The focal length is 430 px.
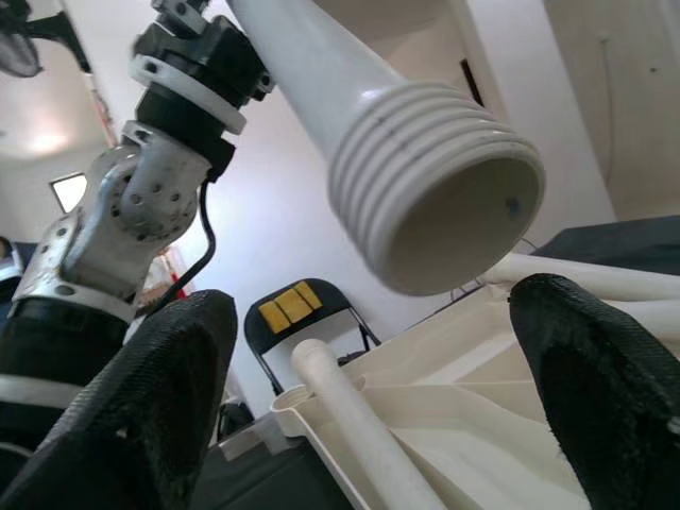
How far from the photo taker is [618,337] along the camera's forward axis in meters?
0.067

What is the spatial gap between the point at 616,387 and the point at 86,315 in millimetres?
230

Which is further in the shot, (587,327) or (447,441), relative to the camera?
(447,441)

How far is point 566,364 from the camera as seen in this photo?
3.06 inches

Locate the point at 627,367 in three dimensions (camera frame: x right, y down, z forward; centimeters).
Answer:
(4.2, 1.7, 6.3)

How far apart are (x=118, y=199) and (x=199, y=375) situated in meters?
0.180

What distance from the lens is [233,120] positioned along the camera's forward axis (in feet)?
0.796

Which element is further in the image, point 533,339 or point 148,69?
point 148,69

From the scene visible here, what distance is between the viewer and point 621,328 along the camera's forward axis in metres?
0.069

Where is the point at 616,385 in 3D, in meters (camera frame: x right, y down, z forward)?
(0.042, 0.021, 0.065)

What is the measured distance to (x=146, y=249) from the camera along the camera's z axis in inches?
9.52

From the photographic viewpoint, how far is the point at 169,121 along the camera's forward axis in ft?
0.744

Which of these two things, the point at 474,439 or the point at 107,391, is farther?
the point at 474,439

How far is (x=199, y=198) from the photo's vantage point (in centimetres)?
25.9

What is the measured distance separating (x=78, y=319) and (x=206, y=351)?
0.173 metres

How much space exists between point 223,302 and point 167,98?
171 millimetres

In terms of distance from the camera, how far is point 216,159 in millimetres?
250

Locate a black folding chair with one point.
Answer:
[292,320]
